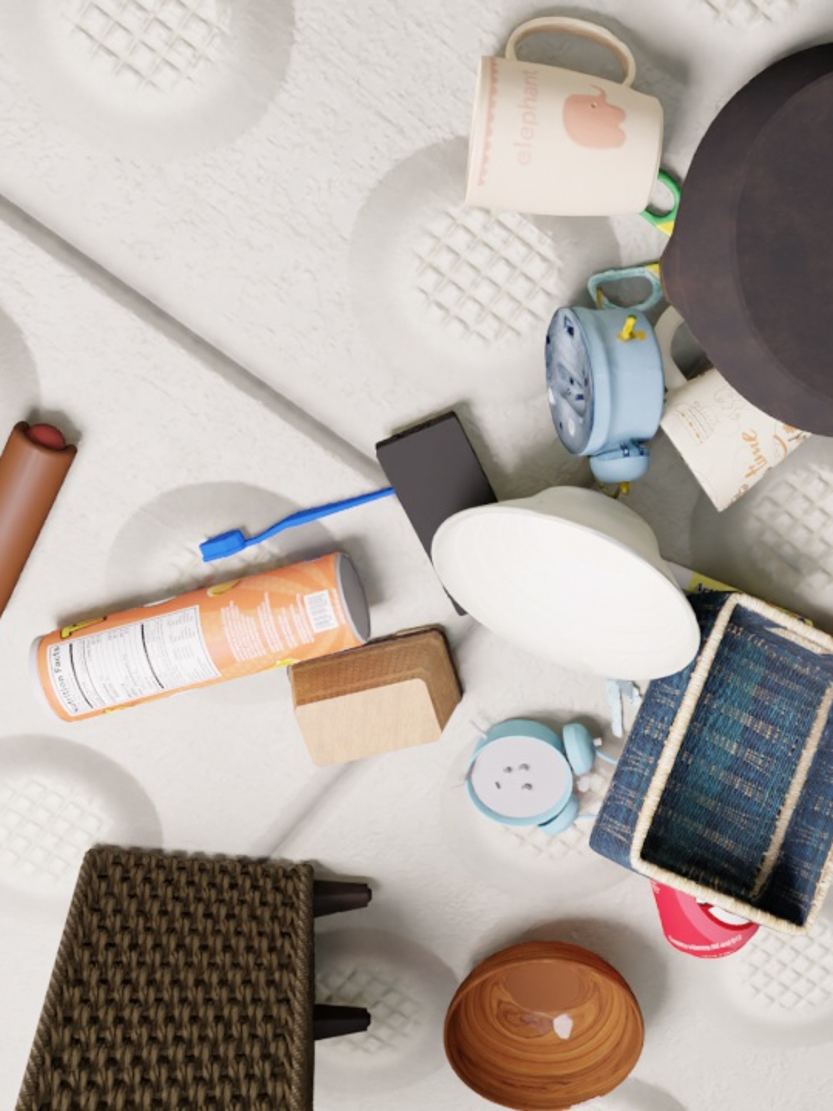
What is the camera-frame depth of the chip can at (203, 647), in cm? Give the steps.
Opposite edges: (40, 684), (365, 594)
Real size across the line of sight: about 22.1 cm
Size in pixels = sqrt((365 - 40)^2 + (684 - 594)^2) = 337 px
Focal length: about 1420 px
Depth = focal length * real size / size in pixels = 1420 * 22.1 / 337 = 93.1 cm
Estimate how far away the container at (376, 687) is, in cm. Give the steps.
Opposite edges: (297, 723), (459, 675)
Real size across the line of sight: about 11.3 cm
Size in pixels = sqrt((459 - 297)^2 + (723 - 675)^2) = 169 px
Depth = focal length * real size / size in pixels = 1420 * 11.3 / 169 = 94.9 cm
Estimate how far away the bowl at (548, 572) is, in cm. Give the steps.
Opposite edges: (433, 534), (700, 642)
Real size across the line of sight: about 17.9 cm
Size in pixels = sqrt((700 - 433)^2 + (642 - 534)^2) = 288 px
Depth = focal length * real size / size in pixels = 1420 * 17.9 / 288 = 88.3 cm
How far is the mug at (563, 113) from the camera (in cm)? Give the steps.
Opposite edges: (564, 16), (564, 216)
Real size across the line of sight: about 11.3 cm
Size in pixels = 216 - 16 = 200 px
Depth = focal length * real size / size in pixels = 1420 * 11.3 / 200 = 80.2 cm
